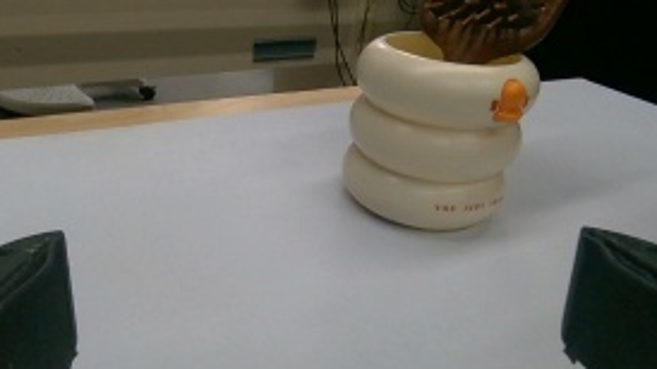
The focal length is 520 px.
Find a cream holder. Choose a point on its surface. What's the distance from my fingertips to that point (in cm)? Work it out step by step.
Where the fingertips would meet: at (308, 252), depth ≈ 11.4 cm
Cream holder: at (437, 109), depth ≈ 27.2 cm
Forward = object depth - fingertip depth = 27.2 - 11.4 = 15.8 cm
Right of the fingertips ≈ 8.1 cm
Down from the fingertips ≈ -6.5 cm
Straight-line distance = √(forward² + right² + down²) = √(15.8² + 8.1² + (-6.5)²) = 18.9 cm
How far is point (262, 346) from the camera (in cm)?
22.8
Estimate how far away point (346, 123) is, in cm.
46.2
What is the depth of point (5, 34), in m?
1.269
